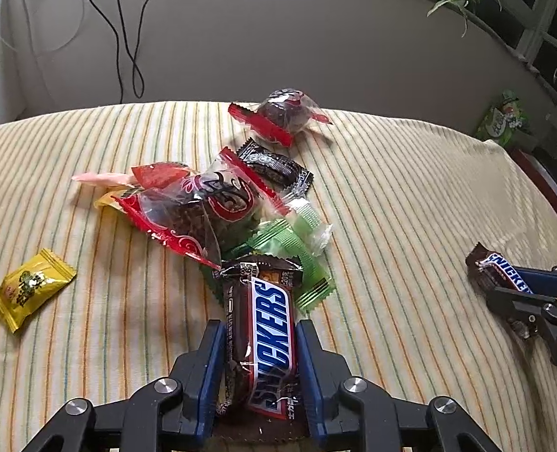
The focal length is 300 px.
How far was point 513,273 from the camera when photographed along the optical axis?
0.523 feet

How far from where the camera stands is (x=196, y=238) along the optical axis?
124 millimetres

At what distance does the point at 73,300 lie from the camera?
4.50 inches

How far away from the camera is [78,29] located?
362 millimetres

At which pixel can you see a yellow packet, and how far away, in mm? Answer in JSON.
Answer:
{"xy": [31, 283], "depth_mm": 104}

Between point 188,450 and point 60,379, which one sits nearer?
point 188,450

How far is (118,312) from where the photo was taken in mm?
117

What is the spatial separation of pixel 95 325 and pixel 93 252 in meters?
0.04

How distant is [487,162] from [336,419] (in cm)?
37.0

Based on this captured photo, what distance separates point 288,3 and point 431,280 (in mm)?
512

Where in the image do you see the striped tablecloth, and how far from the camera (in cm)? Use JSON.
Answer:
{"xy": [412, 200], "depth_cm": 21.5}

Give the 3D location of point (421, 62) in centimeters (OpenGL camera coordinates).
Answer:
(32.9, 37.9, -56.1)

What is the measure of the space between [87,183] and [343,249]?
15.5cm

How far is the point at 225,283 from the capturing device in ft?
0.41

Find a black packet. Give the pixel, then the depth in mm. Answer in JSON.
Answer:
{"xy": [276, 164], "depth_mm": 190}

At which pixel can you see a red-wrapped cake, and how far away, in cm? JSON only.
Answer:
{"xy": [197, 210], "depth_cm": 12.7}

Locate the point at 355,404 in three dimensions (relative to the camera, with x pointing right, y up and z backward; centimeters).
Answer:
(2.1, -4.7, -6.9)

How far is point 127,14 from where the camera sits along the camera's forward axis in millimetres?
376

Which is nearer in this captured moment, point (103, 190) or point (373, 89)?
point (103, 190)

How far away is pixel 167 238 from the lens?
0.382ft

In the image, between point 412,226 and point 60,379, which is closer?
point 60,379
